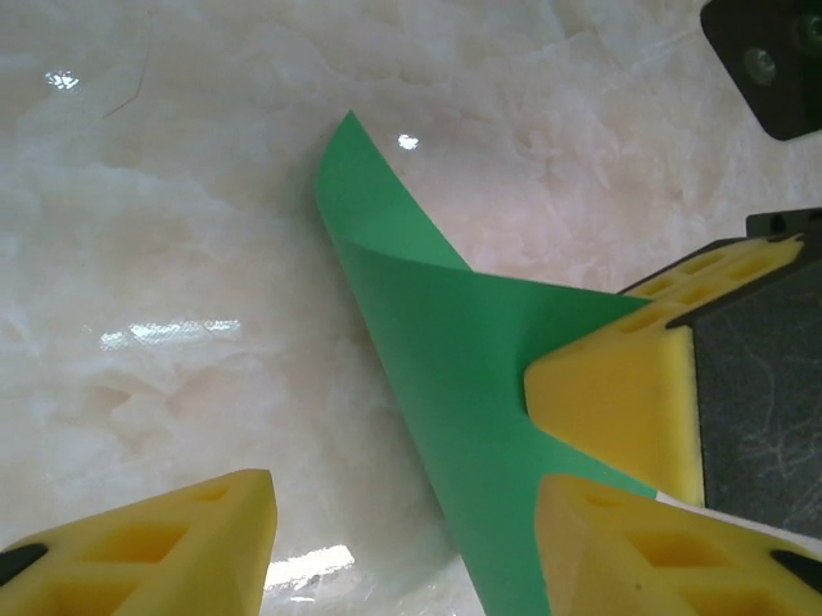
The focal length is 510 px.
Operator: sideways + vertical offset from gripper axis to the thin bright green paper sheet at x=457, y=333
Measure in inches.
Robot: 0.5 right, 0.4 up
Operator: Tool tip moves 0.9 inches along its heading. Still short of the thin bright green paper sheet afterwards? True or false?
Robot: True.
